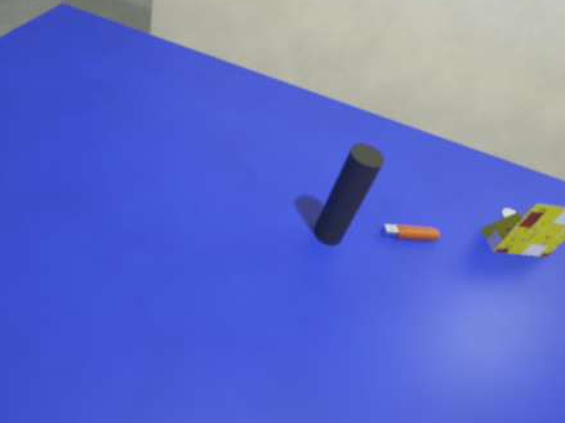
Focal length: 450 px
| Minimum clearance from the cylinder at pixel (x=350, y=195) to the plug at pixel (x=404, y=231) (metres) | 0.039 |
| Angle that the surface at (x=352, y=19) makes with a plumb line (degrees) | 0 |
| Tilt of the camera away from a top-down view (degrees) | 45 |
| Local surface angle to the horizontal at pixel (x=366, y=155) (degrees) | 0 |
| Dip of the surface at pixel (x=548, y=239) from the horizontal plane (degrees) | 90 |
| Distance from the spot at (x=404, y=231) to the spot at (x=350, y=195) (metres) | 0.089 |
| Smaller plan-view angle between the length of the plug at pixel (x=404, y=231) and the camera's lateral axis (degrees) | 7 |
